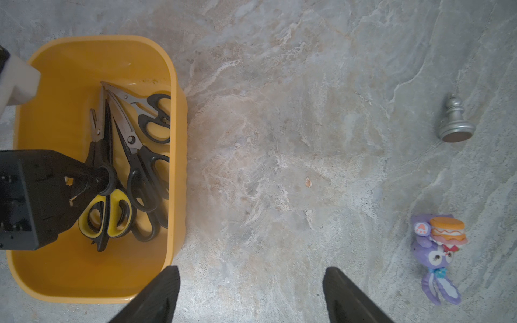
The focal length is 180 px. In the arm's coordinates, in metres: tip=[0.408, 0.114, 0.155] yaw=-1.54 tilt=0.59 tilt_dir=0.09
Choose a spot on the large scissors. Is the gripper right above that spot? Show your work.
Large scissors: at (160, 118)
Where the gripper would land: (256, 227)
Error right in the image ≈ -0.128 m
Error up in the image ≈ 0.134 m
Image right, in the arm's axes = (cos(yaw), sin(yaw)) = (cos(-1.54), sin(-1.54)) = (0.031, -1.000)
Image up, in the arm's axes = (-sin(yaw), cos(yaw)) = (1.000, 0.031)
Move = error right × image right + error up × image up = -0.128 × (0.031, -1.000) + 0.134 × (1.000, 0.031) = (0.130, 0.132) m
Goal = tip + move = (0.408, 0.114) + (0.130, 0.132) = (0.538, 0.246) m
Distance to move = √(0.130² + 0.132²) = 0.185 m
Lined up (within 0.02 m)? 0.185 ≥ 0.02, so no
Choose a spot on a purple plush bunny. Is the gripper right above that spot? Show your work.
Purple plush bunny: at (435, 257)
Where the gripper would land: (256, 227)
Error right in the image ≈ 0.197 m
Error up in the image ≈ -0.024 m
Image right, in the arm's axes = (cos(yaw), sin(yaw)) = (cos(-1.54), sin(-1.54)) = (0.031, -1.000)
Image up, in the arm's axes = (-sin(yaw), cos(yaw)) = (1.000, 0.031)
Move = error right × image right + error up × image up = 0.197 × (0.031, -1.000) + (-0.024) × (1.000, 0.031) = (-0.018, -0.198) m
Goal = tip + move = (0.408, 0.114) + (-0.018, -0.198) = (0.390, -0.084) m
Distance to move = √((-0.018)² + (-0.198)²) = 0.199 m
Lined up (within 0.02 m)? 0.199 ≥ 0.02, so no
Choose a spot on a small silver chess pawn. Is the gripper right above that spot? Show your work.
Small silver chess pawn: at (458, 129)
Where the gripper would land: (256, 227)
Error right in the image ≈ 0.233 m
Error up in the image ≈ 0.110 m
Image right, in the arm's axes = (cos(yaw), sin(yaw)) = (cos(-1.54), sin(-1.54)) = (0.031, -1.000)
Image up, in the arm's axes = (-sin(yaw), cos(yaw)) = (1.000, 0.031)
Move = error right × image right + error up × image up = 0.233 × (0.031, -1.000) + 0.110 × (1.000, 0.031) = (0.117, -0.230) m
Goal = tip + move = (0.408, 0.114) + (0.117, -0.230) = (0.525, -0.116) m
Distance to move = √(0.117² + (-0.230)²) = 0.258 m
Lined up (within 0.02 m)? 0.258 ≥ 0.02, so no
